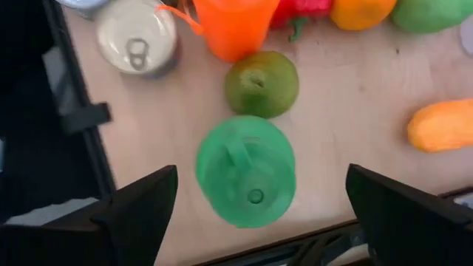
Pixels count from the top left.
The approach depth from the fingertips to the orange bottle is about 10.3 cm.
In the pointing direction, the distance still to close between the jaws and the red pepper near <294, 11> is 16.8 cm.
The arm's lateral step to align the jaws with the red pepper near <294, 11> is 4.4 cm right.
